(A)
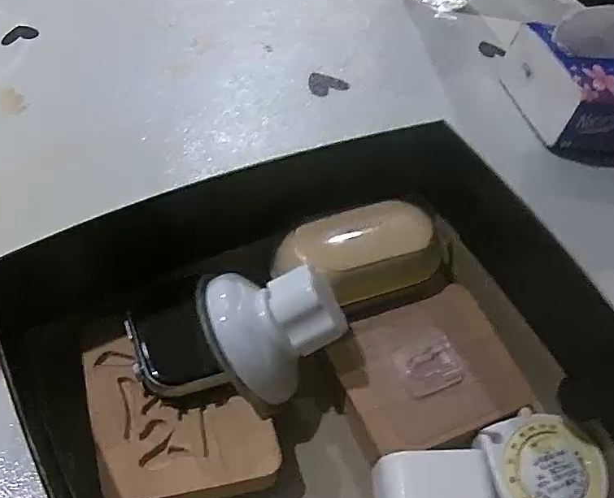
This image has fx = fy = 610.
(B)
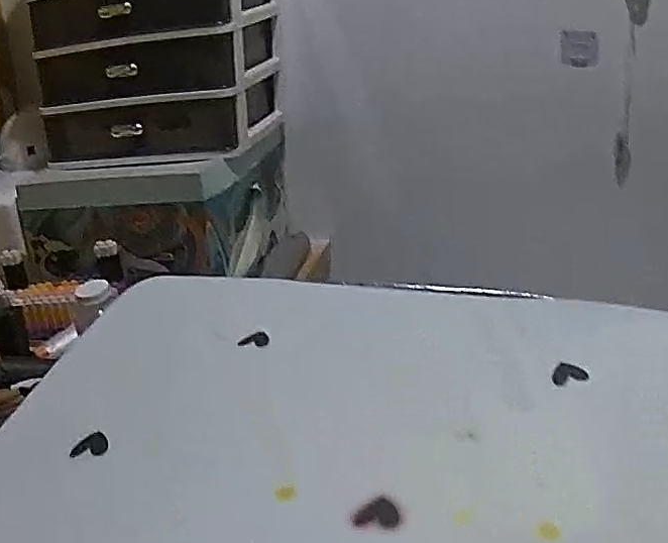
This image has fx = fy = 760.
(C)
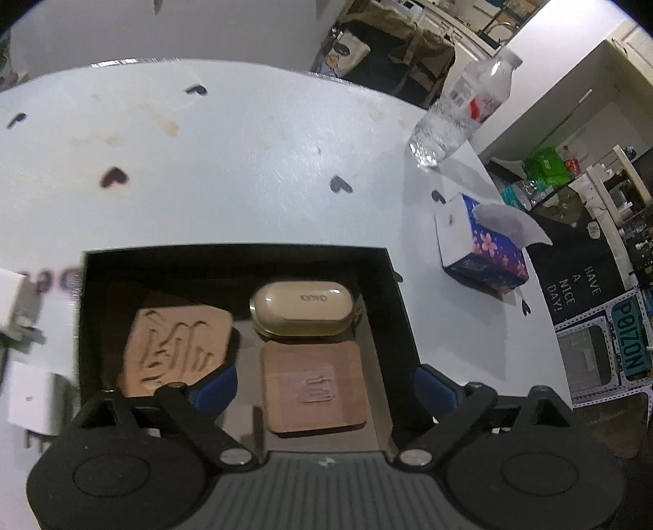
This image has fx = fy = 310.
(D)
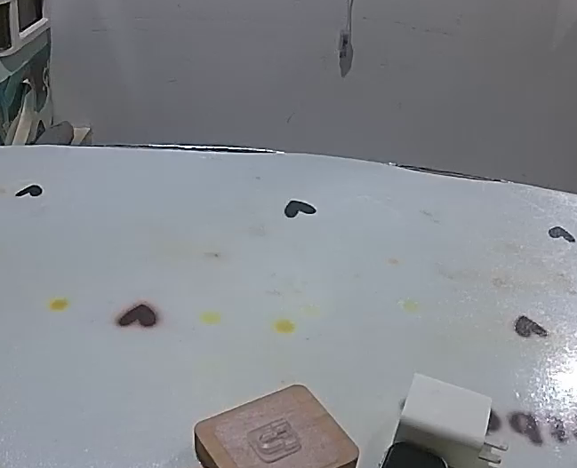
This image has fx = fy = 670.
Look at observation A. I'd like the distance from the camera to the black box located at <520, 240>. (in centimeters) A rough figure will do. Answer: 24
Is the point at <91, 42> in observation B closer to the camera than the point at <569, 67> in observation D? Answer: Yes
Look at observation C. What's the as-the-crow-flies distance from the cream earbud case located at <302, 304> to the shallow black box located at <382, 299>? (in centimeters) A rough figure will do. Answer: 6
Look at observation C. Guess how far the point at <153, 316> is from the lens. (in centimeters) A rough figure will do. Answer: 17
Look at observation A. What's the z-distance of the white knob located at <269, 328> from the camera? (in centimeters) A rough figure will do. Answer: 20
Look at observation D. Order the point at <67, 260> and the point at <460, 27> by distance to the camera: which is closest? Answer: point at <67, 260>
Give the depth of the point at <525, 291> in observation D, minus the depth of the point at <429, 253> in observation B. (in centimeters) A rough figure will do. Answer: -76
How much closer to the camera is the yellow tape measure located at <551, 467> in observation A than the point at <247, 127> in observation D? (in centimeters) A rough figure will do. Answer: 106
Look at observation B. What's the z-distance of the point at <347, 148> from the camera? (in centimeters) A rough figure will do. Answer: 123
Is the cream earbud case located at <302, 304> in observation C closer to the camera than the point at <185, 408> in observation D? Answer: Yes
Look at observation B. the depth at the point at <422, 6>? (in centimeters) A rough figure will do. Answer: 111
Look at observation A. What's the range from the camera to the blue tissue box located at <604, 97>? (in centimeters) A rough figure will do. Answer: 33
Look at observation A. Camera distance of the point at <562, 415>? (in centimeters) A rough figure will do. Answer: 23
